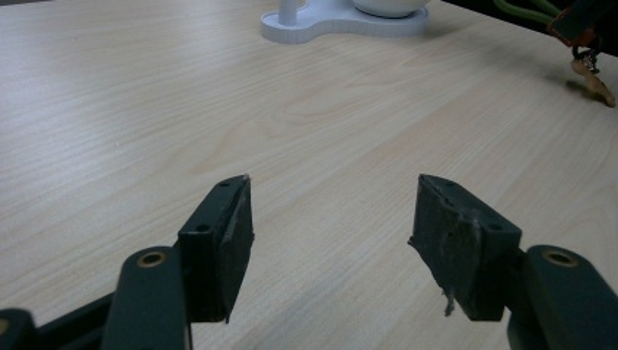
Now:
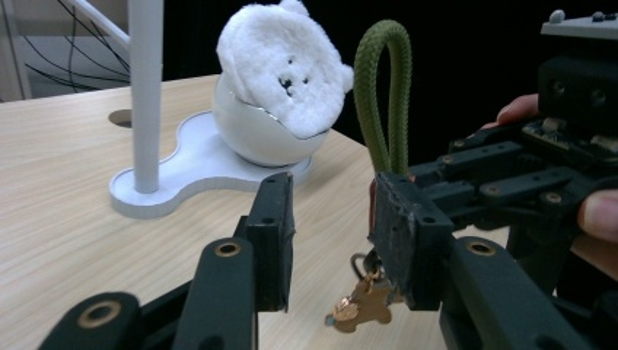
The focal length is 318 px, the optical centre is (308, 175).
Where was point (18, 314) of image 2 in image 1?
[218, 77]
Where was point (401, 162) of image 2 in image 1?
moved
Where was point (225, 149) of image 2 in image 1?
[346, 6]
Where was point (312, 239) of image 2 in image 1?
[429, 66]
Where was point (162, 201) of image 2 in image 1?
[299, 28]
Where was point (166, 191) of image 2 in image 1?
[302, 25]
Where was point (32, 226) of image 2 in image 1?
[214, 42]
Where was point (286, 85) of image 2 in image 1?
out of view
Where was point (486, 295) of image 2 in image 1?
on the gripper
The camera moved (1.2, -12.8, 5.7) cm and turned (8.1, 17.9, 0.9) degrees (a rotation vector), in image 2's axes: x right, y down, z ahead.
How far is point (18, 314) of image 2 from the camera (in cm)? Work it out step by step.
Match in image 1: (218, 77)
Lens distortion: small
Without the rotation = (218, 77) rotated by (-8.1, -17.9, -0.9) degrees = (100, 116)
Parallax in y = 116 - 314 = -198 px
Pixels from centre = 116 - 175 = -59 px
Depth = (focal length × move down - pixels from centre × move ahead) / parallax = (318 × (-12.8) - (-59) × 5.7) / (-198) = (-4070.4 - (-336.3)) / (-198) = -3734.1 / (-198) = 18.9 cm
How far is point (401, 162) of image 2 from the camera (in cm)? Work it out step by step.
Match in image 1: it moved, so can't triangulate
Estimated depth ≈ 13.2 cm
